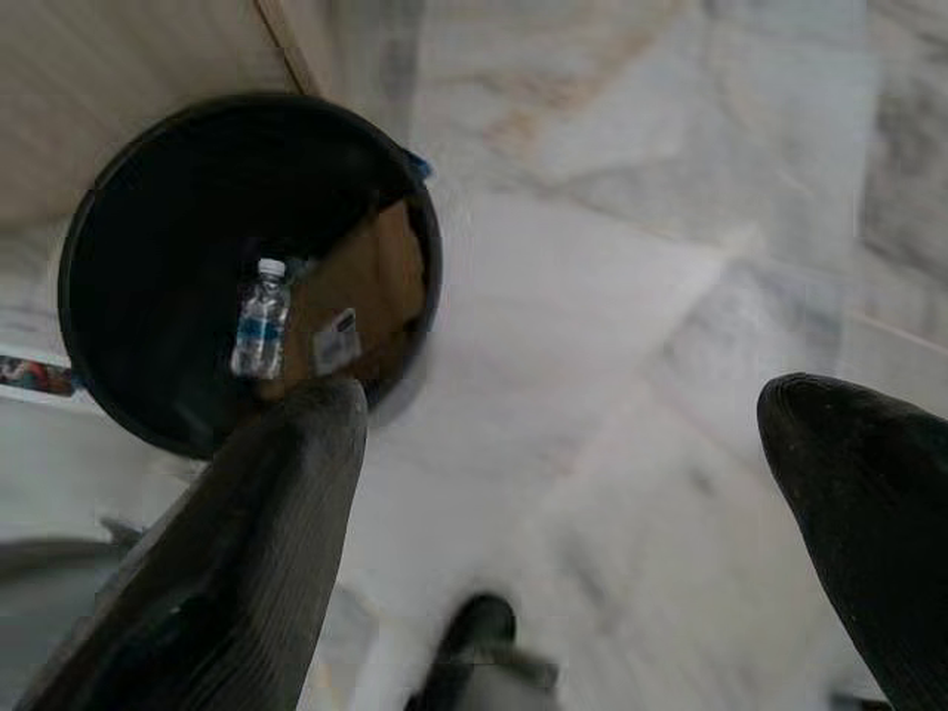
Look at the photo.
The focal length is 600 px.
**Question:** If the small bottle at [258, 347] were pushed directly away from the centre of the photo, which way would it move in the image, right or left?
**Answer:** Left

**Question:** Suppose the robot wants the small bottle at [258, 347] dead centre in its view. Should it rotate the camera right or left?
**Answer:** Left

